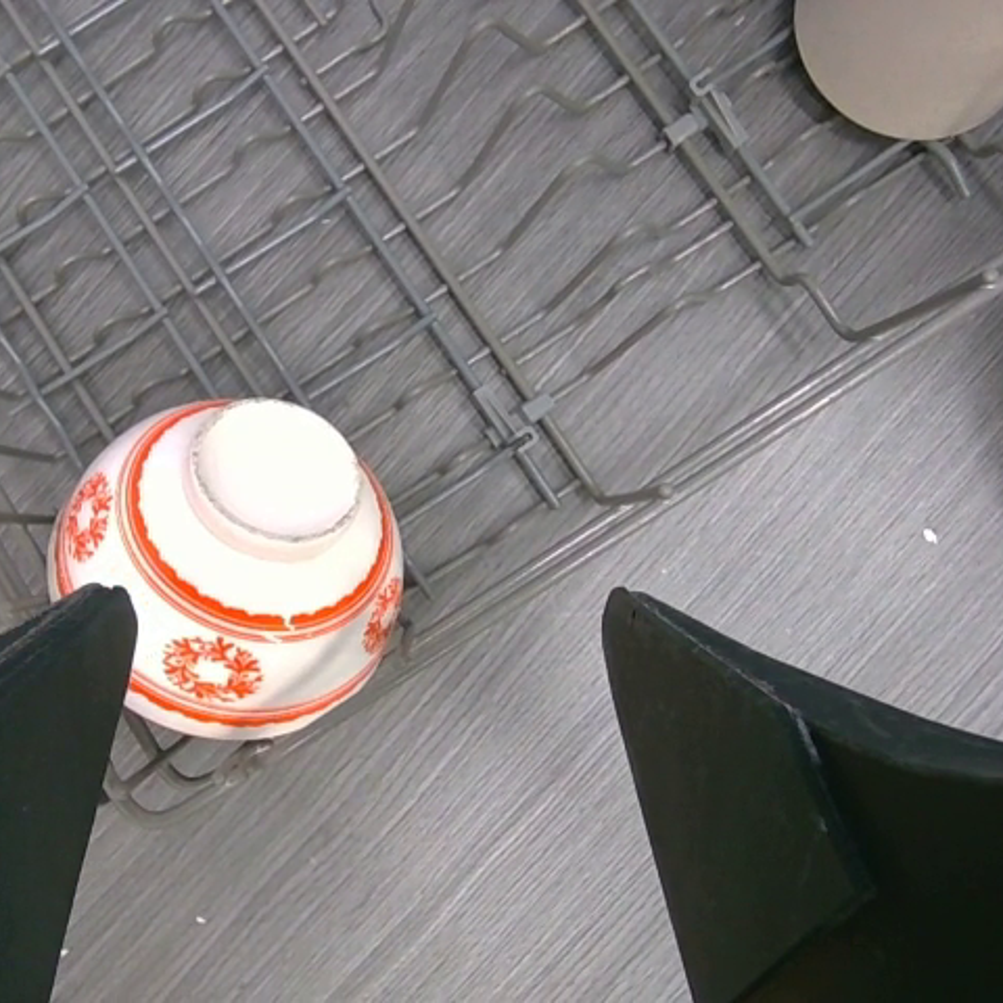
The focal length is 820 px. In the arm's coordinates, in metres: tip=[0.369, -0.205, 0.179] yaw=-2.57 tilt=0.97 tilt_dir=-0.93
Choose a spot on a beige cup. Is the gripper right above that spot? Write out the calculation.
Beige cup: pixel (910, 67)
Going straight down, the gripper lands at: (404, 596)
Gap right in the picture ≈ 0.167 m
Gap up in the picture ≈ 0.172 m
Picture right, in the arm's axes = (cos(yaw), sin(yaw)) = (cos(-2.57), sin(-2.57)) = (-0.841, -0.541)
Picture up, in the arm's axes = (-sin(yaw), cos(yaw)) = (0.541, -0.841)
Move = gap right × picture right + gap up × picture up = 0.167 × (-0.841, -0.541) + 0.172 × (0.541, -0.841) = (-0.047, -0.235) m
Target = tip + move = (0.369, -0.205) + (-0.047, -0.235) = (0.322, -0.440) m
Distance to move = √((-0.047)² + (-0.235)²) = 0.240 m
Lined up (within 0.02 m)? 0.240 ≥ 0.02, so no
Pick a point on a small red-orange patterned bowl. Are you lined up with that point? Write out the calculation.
Small red-orange patterned bowl: pixel (237, 512)
Going straight down, the gripper lands at: (404, 596)
Gap right in the picture ≈ -0.040 m
Gap up in the picture ≈ 0.022 m
Picture right, in the arm's axes = (cos(yaw), sin(yaw)) = (cos(-2.57), sin(-2.57)) = (-0.841, -0.541)
Picture up, in the arm's axes = (-sin(yaw), cos(yaw)) = (0.541, -0.841)
Move = gap right × picture right + gap up × picture up = -0.040 × (-0.841, -0.541) + 0.022 × (0.541, -0.841) = (0.046, 0.003) m
Target = tip + move = (0.369, -0.205) + (0.046, 0.003) = (0.415, -0.202) m
Distance to move = √(0.046² + 0.003²) = 0.046 m
Lined up (within 0.02 m)? 0.046 ≥ 0.02, so no
